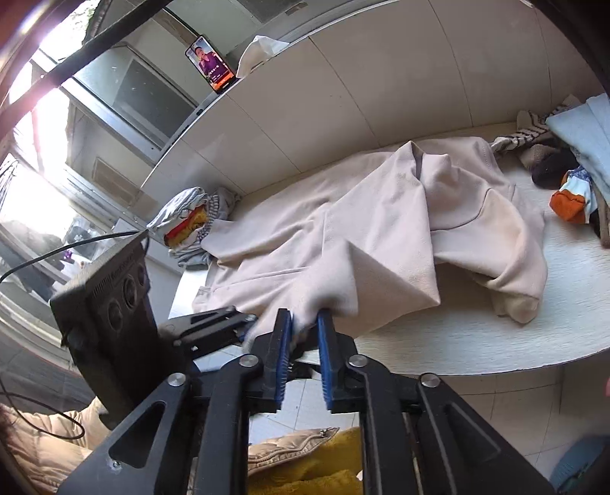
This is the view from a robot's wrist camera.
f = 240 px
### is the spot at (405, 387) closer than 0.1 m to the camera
yes

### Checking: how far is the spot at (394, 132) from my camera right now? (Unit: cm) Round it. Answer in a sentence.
The camera sees the spot at (394, 132) at a depth of 39 cm.

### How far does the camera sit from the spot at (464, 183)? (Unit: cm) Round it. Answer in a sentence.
From where the picture was taken, the spot at (464, 183) is about 25 cm away.

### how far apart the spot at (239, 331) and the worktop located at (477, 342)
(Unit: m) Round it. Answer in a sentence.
The distance of the spot at (239, 331) from the worktop located at (477, 342) is about 0.26 m.

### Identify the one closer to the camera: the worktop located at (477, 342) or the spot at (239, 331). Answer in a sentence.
Checking the worktop located at (477, 342) against the spot at (239, 331), the one with less depth is the spot at (239, 331).

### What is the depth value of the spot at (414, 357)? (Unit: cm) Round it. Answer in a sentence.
The distance between the lens and the spot at (414, 357) is 24 cm.

